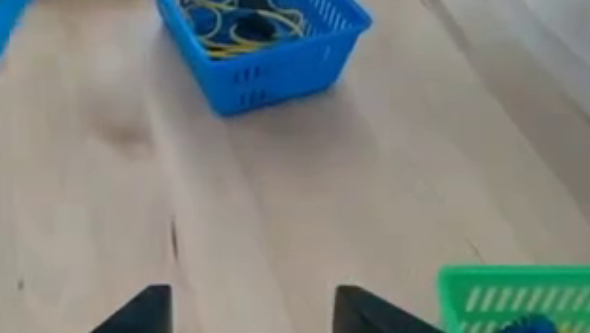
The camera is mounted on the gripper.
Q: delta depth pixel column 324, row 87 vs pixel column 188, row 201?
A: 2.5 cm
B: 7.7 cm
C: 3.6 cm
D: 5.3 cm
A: B
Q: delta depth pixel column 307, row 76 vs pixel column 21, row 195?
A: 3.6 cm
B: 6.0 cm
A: B
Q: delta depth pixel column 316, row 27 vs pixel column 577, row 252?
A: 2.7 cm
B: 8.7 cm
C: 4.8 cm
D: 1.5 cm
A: B
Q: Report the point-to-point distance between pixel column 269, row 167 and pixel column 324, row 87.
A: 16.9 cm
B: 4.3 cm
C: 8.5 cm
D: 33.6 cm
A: C
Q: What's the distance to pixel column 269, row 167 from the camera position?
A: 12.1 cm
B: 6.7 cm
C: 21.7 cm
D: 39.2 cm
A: D
